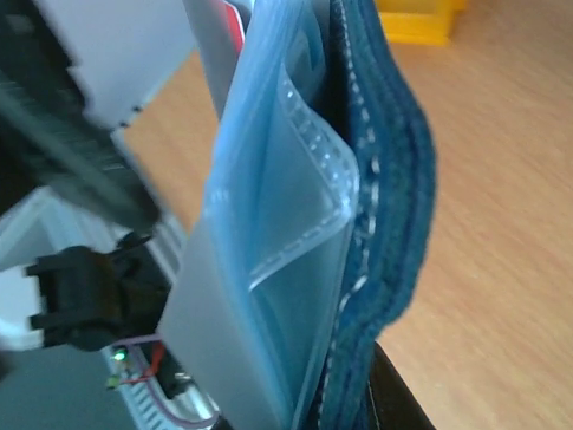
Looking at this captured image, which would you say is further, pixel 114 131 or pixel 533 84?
pixel 114 131

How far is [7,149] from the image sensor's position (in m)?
0.139

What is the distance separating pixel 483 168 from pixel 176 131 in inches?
14.85

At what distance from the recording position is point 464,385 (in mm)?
378

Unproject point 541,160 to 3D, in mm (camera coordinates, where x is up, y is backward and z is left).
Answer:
(47, -384, -221)

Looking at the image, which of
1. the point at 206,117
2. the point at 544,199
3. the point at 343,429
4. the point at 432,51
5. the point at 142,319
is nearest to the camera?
the point at 343,429

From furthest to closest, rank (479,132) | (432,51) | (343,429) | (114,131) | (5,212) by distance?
(114,131)
(432,51)
(479,132)
(5,212)
(343,429)

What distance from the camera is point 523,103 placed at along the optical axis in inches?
15.78

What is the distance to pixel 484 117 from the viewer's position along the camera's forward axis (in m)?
0.415

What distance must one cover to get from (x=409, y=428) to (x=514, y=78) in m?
0.429

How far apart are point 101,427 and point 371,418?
57.9 cm

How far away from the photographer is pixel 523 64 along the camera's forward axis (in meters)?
0.408

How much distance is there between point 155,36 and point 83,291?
392mm

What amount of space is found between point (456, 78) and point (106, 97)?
49.6 cm

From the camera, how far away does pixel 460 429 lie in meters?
0.373

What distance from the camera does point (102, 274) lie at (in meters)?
0.446

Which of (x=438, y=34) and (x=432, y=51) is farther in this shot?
(x=432, y=51)

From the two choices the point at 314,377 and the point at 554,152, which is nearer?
the point at 314,377

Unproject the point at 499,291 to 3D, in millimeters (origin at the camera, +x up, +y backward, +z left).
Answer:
(-64, -380, -179)

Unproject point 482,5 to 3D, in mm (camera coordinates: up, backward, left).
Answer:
(208, -438, -194)

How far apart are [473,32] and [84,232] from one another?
20.92 inches

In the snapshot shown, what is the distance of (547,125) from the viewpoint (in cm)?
38.7

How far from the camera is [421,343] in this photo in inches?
15.82
